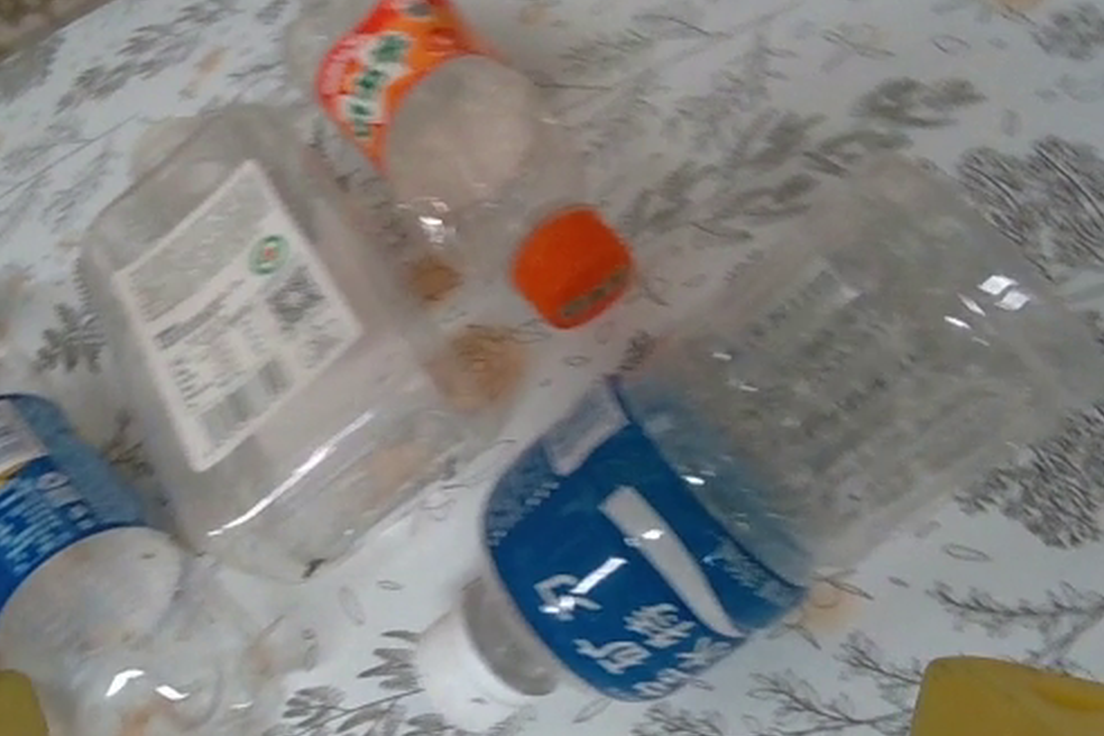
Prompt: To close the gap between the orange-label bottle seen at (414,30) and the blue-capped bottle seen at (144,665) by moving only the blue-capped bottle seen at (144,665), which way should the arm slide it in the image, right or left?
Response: Right.

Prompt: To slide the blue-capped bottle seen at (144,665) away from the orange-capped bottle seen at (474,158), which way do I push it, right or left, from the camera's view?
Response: Left.

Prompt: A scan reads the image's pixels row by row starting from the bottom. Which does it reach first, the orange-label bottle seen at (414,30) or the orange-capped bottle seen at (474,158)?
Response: The orange-capped bottle.

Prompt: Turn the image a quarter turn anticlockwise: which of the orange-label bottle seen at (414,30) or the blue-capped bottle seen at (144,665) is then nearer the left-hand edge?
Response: The orange-label bottle.

